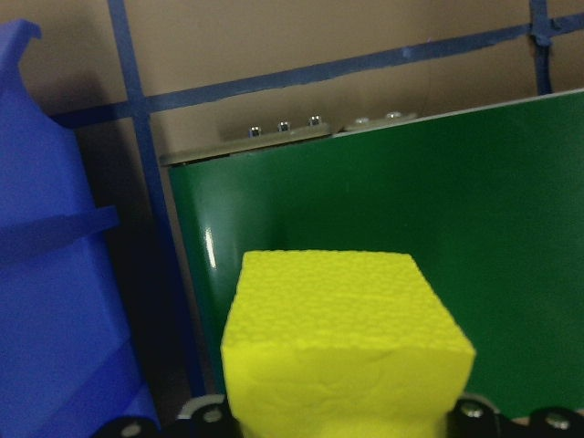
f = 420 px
Input: How far do you reckon the surface at (x=19, y=143) is from the surface at (x=192, y=301)?
Output: 133 millimetres.
Input: Is the surface at (x=84, y=358) in front of the surface at (x=192, y=301), as seen from the camera?
Output: Yes.
Input: At what distance from the camera does the surface at (x=181, y=393) appear?
Output: 284 millimetres.
